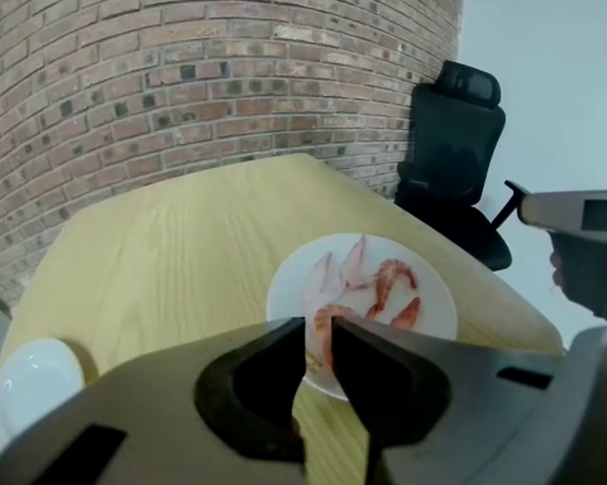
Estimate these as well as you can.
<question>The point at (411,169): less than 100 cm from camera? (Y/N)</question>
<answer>Y.</answer>
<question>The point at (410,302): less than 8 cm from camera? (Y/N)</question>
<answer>N.</answer>
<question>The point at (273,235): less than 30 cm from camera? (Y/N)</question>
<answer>Y.</answer>
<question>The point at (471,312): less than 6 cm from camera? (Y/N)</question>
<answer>N.</answer>
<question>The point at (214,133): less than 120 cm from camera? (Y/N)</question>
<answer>Y.</answer>
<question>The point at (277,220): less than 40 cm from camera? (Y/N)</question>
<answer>Y.</answer>
